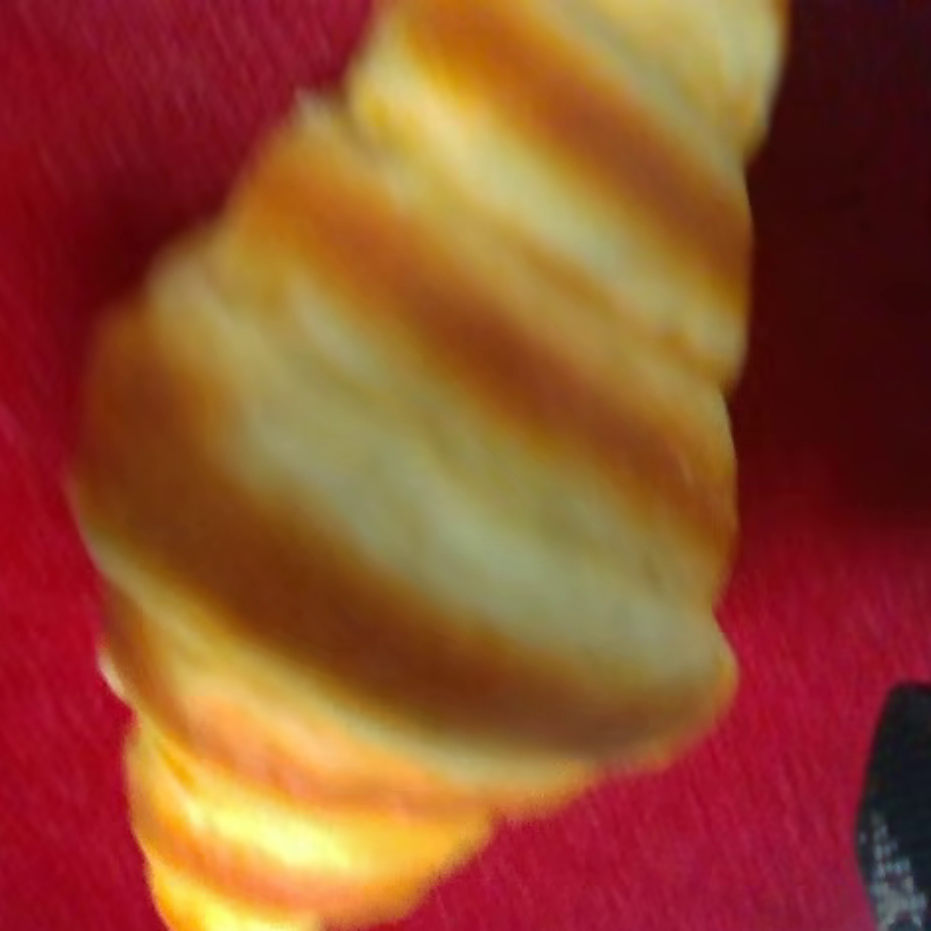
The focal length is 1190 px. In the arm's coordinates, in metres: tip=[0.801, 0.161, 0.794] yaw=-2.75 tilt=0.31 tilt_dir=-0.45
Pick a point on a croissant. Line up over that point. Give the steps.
Croissant: pixel (431, 497)
Spot straight below the gripper: (436, 630)
Gap right in the picture: about 0.005 m
Gap up in the picture: about 0.028 m
Picture right, in the arm's axes = (cos(yaw), sin(yaw)) = (cos(-2.75), sin(-2.75)) = (-0.924, -0.382)
Picture up, in the arm's axes = (-sin(yaw), cos(yaw)) = (0.382, -0.924)
Move = gap right * picture right + gap up * picture up = 0.005 * (-0.924, -0.382) + 0.028 * (0.382, -0.924) = (0.006, -0.028) m
Goal = tip + move = (0.801, 0.161) + (0.006, -0.028) = (0.807, 0.133) m
Length of the move = sqrt(0.006^2 + (-0.028)^2) = 0.029 m
Lined up already (within 0.02 m)? 0.029 >= 0.02, so no
